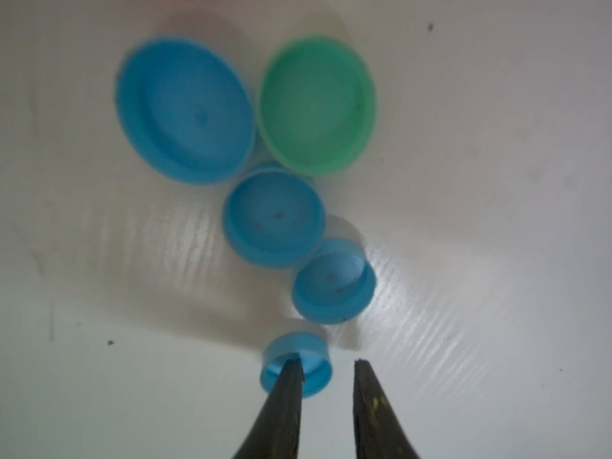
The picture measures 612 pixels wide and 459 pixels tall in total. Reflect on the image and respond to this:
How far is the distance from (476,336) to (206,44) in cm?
13.3

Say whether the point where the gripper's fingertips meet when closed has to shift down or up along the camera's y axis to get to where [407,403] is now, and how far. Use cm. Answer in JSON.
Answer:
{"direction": "down", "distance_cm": 3.0}

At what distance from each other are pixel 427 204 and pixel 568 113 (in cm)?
4.5

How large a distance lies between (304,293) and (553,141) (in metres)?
0.087

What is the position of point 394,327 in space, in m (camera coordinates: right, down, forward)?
(0.035, 0.036, 0.098)

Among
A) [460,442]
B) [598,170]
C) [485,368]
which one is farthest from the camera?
[460,442]

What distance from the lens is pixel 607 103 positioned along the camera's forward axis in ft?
0.214

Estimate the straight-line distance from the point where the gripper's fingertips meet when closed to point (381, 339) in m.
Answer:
0.024

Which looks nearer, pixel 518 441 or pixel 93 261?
pixel 93 261

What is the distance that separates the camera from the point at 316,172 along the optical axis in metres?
0.063

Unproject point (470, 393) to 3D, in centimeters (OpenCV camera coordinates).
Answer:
(8.4, 7.9, 12.5)

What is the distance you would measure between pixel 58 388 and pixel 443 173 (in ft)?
0.470

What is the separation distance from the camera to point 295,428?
81 mm

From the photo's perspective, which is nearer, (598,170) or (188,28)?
(188,28)

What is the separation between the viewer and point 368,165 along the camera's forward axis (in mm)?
69

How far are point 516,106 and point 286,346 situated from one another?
3.86 inches

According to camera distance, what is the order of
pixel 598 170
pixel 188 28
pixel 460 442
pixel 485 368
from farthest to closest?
pixel 460 442, pixel 485 368, pixel 598 170, pixel 188 28

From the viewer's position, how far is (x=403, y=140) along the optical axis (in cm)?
6.6

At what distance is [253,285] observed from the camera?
0.274 feet

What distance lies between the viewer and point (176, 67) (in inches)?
2.07

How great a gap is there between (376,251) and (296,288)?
1.11 inches

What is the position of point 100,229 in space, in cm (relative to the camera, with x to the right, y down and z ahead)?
(-5.3, 0.0, 7.2)

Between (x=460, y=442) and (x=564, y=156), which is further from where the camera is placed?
(x=460, y=442)

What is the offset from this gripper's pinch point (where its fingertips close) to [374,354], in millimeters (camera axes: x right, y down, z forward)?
(20, -2, 9)

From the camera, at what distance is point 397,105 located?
0.205 ft

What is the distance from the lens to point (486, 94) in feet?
0.205

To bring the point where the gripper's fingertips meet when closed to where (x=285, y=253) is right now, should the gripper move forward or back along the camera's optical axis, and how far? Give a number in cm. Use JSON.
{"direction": "back", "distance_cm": 2.2}
